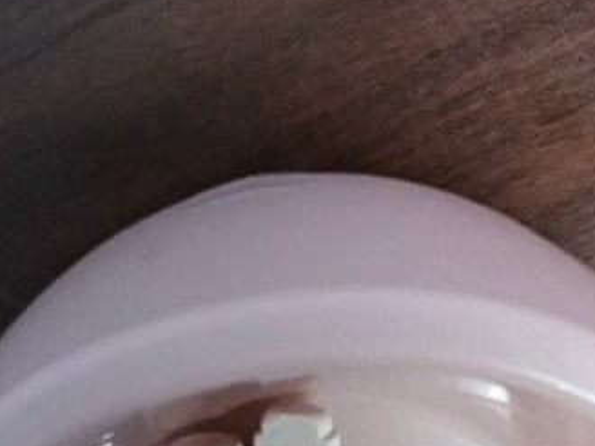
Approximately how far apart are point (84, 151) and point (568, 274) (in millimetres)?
85

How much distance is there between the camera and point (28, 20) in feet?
0.361

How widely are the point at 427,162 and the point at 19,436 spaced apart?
0.081 meters

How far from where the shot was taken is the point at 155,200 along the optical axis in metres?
0.110

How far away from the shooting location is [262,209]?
0.080 m

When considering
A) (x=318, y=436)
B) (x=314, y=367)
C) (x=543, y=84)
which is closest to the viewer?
(x=314, y=367)

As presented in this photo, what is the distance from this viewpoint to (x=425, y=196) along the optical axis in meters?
0.091

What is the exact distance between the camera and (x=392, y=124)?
0.109m

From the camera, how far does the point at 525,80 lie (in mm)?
108

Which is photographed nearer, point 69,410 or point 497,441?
point 69,410

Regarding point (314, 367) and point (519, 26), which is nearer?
point (314, 367)

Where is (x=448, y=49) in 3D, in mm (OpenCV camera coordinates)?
(28, -32, 109)

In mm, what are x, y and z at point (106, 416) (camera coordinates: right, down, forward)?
(-20, 20, 59)

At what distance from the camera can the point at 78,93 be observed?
0.110 m

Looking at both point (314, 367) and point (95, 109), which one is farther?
point (95, 109)

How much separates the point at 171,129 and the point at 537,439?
8.2 centimetres

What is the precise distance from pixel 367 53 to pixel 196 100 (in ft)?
0.105

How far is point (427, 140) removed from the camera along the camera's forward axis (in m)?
0.109

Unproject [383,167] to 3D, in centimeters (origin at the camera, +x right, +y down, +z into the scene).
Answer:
(1.5, -1.0, 10.9)

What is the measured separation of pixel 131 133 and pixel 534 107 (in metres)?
0.075

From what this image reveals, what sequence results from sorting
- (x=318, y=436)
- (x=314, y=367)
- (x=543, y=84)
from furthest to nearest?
(x=543, y=84) → (x=318, y=436) → (x=314, y=367)

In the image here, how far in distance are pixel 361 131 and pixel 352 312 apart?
0.186ft

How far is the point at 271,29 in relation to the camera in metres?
0.109
